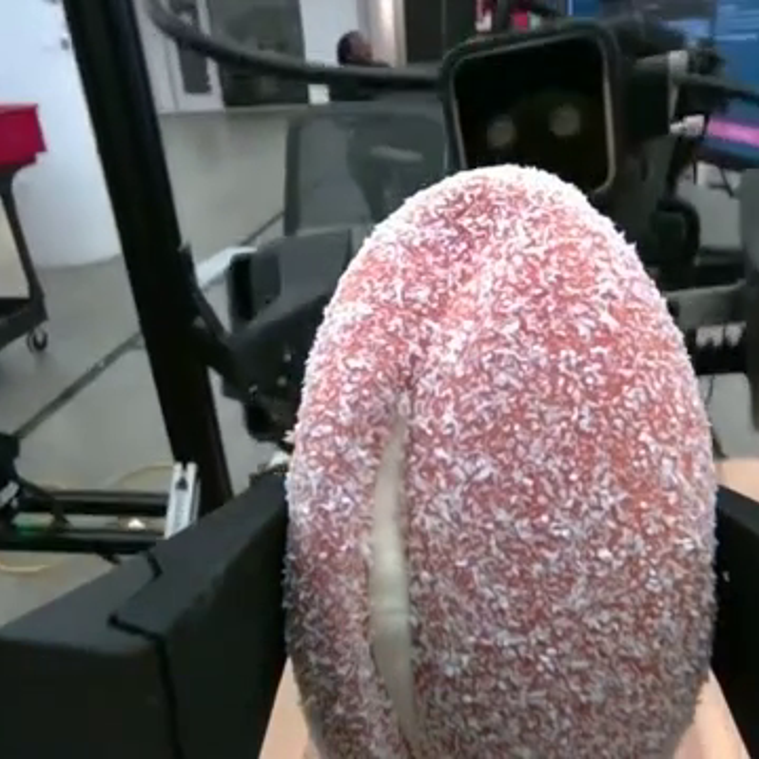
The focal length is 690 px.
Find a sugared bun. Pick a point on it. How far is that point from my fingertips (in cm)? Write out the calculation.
Where the fingertips would meet: at (492, 499), depth: about 10.9 cm
Sugared bun: at (502, 477), depth: about 7.8 cm
Forward = object depth - fingertip depth = 7.8 - 10.9 = -3.1 cm
Right of the fingertips: about -0.2 cm
Down from the fingertips: about -0.8 cm
Straight-line distance = sqrt(forward^2 + right^2 + down^2) = sqrt((-3.1)^2 + (-0.2)^2 + (-0.8)^2) = 3.2 cm
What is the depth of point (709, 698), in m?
0.491
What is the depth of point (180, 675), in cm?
6.2
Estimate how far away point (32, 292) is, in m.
3.308
